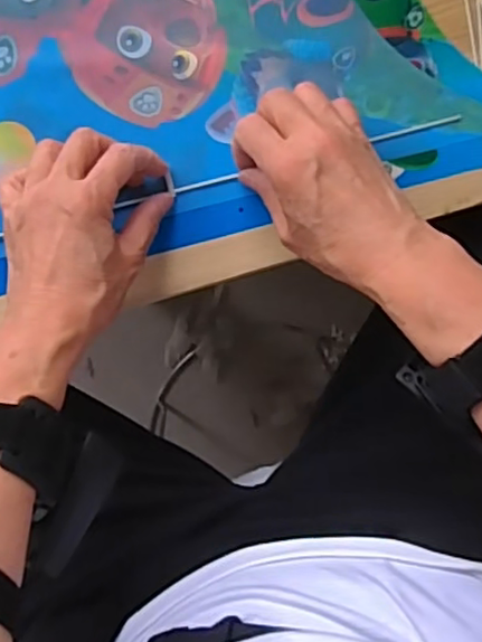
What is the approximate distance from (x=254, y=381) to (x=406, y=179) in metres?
0.588

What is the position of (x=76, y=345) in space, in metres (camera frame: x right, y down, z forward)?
(-0.088, 0.011, 0.364)

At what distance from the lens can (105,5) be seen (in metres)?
0.408

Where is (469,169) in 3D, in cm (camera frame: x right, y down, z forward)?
(14.4, -9.9, 43.9)

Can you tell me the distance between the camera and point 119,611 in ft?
1.493

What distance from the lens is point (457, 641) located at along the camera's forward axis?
0.380m

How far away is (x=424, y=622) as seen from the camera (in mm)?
383

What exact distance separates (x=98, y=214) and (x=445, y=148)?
22.4 cm

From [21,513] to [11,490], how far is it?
0.050 feet

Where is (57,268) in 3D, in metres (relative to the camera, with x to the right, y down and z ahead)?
(-0.099, -0.029, 0.363)

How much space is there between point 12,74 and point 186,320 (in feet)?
1.914

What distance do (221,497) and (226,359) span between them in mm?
492

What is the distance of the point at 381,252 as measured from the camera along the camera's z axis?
0.358 m

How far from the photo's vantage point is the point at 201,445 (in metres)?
0.995

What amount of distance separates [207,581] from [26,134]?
294 mm

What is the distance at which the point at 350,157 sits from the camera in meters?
0.369

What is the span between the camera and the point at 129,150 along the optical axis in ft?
1.269

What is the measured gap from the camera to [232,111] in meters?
0.425
